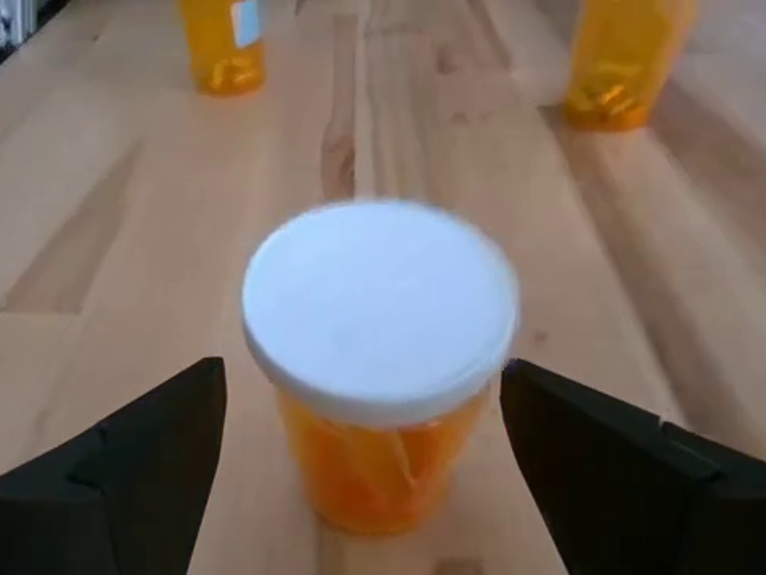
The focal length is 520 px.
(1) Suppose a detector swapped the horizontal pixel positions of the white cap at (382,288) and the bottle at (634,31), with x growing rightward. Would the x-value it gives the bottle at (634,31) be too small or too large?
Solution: Too small.
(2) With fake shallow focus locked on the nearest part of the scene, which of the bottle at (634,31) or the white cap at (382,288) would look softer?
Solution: The bottle.
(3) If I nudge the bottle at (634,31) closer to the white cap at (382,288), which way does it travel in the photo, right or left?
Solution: Left.
